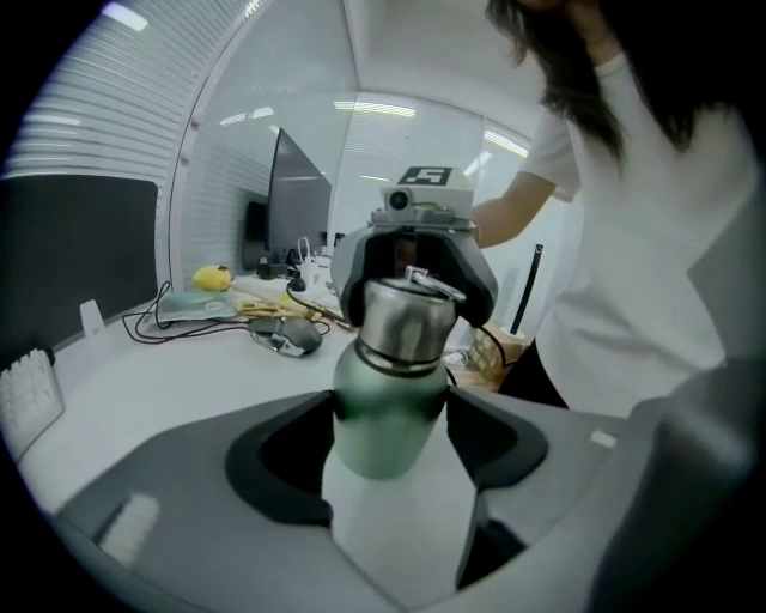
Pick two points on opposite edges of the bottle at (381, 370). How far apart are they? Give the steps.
Real size ~ 5.0 cm
Edge pixels: (339, 362), (446, 384)
Apparent size = sqrt((446 - 339)**2 + (384 - 362)**2) = 109 px
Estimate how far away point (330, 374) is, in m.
0.21
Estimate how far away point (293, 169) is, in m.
0.48
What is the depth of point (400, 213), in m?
0.16
